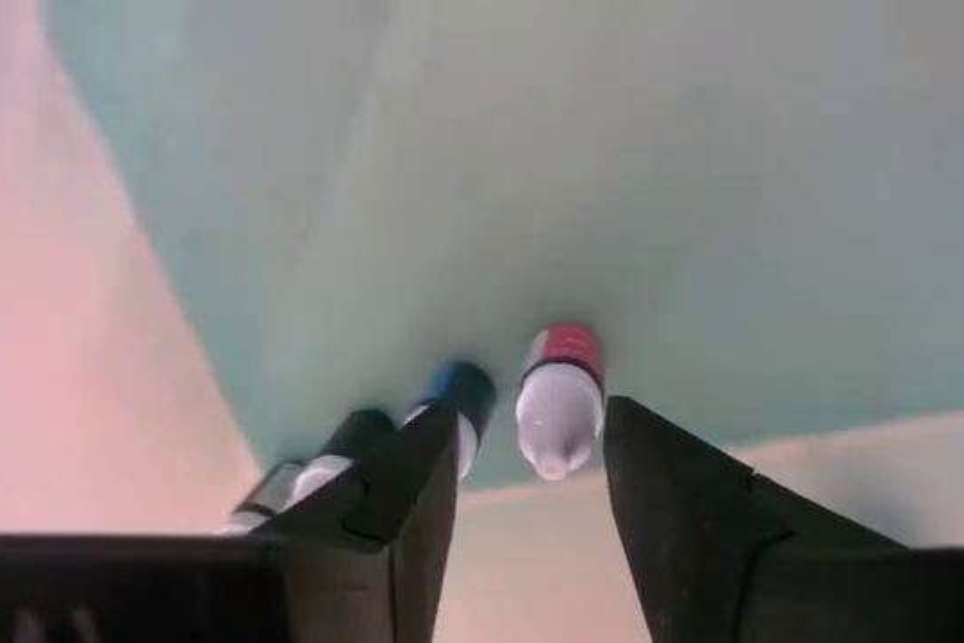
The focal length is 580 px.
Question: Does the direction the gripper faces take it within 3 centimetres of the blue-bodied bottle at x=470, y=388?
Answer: yes

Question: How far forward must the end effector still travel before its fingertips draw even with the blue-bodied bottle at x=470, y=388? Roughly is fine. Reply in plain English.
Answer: Along the gripper's pointing direction, the blue-bodied bottle at x=470, y=388 lies ahead of the fingertips by 4 centimetres.

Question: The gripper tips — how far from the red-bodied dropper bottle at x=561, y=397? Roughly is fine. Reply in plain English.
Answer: The Euclidean distance from the gripper fingertips to the red-bodied dropper bottle at x=561, y=397 is 1 centimetre.

